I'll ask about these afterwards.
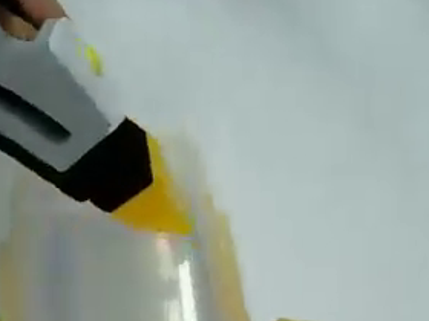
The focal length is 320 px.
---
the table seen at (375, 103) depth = 31 cm
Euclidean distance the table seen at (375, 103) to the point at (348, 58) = 7 cm
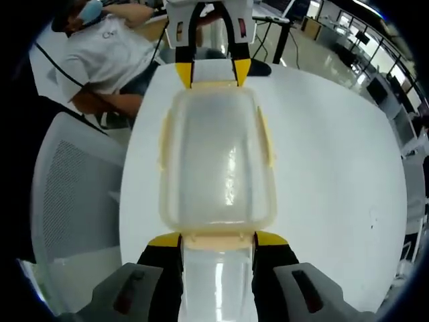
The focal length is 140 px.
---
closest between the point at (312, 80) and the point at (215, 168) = the point at (215, 168)
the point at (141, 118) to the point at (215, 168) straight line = 21 cm
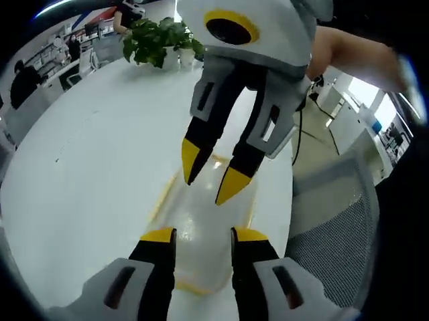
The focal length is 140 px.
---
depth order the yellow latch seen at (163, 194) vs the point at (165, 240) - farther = the yellow latch seen at (163, 194)
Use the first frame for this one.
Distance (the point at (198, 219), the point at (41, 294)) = 13 cm
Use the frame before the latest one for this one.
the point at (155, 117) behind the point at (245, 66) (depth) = 11 cm
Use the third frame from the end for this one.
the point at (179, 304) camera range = 20 cm
